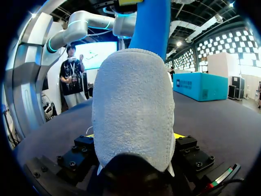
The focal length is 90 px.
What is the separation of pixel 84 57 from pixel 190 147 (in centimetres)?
213.5

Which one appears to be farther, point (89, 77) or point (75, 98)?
point (89, 77)

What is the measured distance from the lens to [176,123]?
194 millimetres

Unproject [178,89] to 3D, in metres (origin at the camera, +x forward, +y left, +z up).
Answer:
(0.562, -0.307, 0.080)

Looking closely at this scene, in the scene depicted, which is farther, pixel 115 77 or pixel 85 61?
pixel 85 61

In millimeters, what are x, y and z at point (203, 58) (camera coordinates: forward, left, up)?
(3948, -4614, 2837)

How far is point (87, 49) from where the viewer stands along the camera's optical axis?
1.463m

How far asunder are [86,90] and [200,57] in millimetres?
7027

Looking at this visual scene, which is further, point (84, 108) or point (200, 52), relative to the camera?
point (200, 52)

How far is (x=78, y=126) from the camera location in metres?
0.185

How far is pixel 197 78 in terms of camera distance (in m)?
0.334

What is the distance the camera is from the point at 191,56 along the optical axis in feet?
16.345

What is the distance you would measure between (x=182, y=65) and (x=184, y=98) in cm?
696.9

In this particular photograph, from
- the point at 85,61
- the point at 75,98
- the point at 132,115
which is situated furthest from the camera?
the point at 85,61

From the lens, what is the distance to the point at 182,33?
11.747 feet

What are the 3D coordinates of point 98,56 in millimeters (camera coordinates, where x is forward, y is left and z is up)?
(1617, 859, 985)

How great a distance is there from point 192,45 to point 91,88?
7.317 metres

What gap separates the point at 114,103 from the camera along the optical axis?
51mm

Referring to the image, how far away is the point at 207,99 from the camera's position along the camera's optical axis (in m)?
0.329

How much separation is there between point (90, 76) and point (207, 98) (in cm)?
366.0

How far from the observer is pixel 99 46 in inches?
61.21

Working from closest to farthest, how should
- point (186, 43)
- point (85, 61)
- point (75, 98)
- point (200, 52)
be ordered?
point (75, 98)
point (85, 61)
point (200, 52)
point (186, 43)

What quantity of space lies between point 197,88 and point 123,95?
430mm
